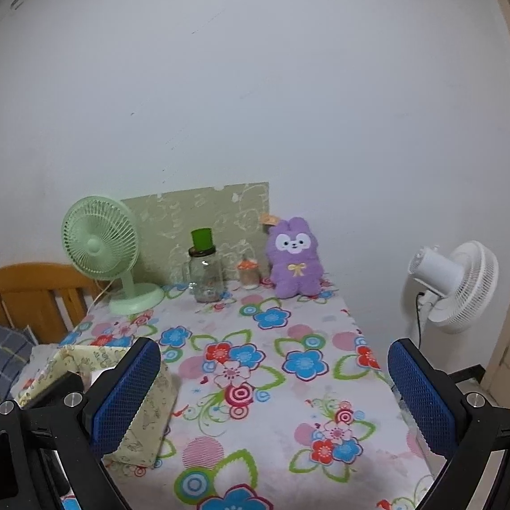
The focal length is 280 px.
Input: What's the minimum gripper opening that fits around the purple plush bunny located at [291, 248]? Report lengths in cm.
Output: Roughly 12.5 cm
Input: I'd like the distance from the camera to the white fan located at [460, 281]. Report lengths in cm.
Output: Roughly 65.5 cm
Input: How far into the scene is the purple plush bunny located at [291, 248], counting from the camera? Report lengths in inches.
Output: Roughly 28.0 in
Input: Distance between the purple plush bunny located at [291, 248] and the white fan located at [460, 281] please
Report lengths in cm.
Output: Roughly 49.8 cm
